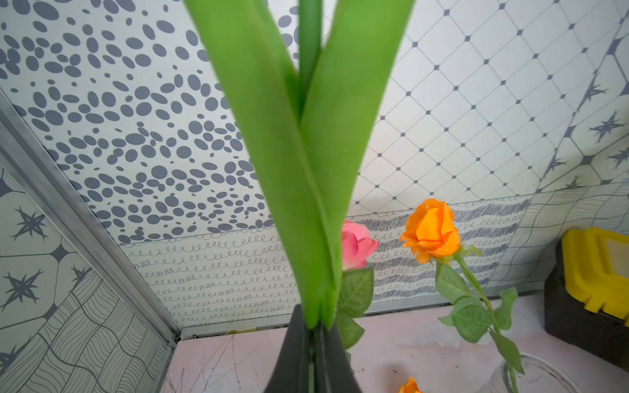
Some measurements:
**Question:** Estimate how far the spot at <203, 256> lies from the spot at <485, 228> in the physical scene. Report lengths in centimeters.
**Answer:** 57.8 cm

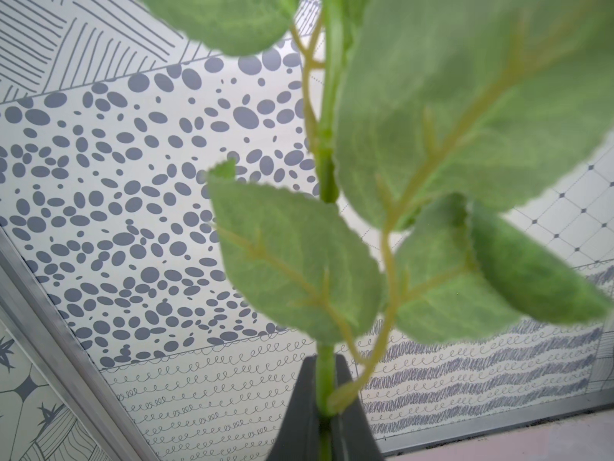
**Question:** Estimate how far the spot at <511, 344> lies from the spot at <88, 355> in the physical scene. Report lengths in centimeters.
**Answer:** 65.2 cm

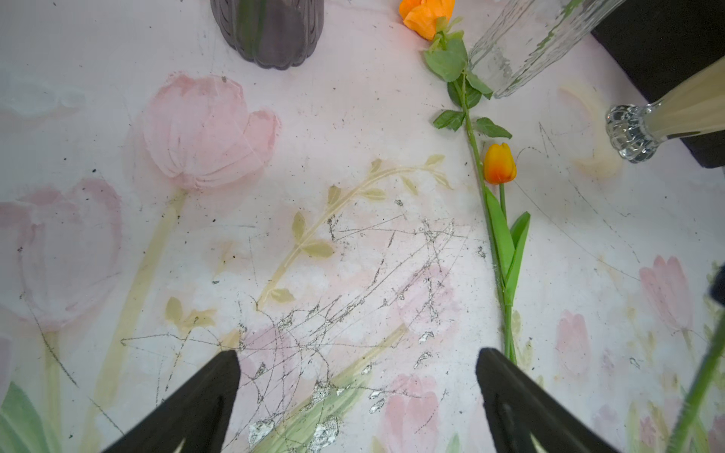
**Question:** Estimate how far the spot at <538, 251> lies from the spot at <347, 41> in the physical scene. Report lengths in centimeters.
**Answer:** 32.8 cm

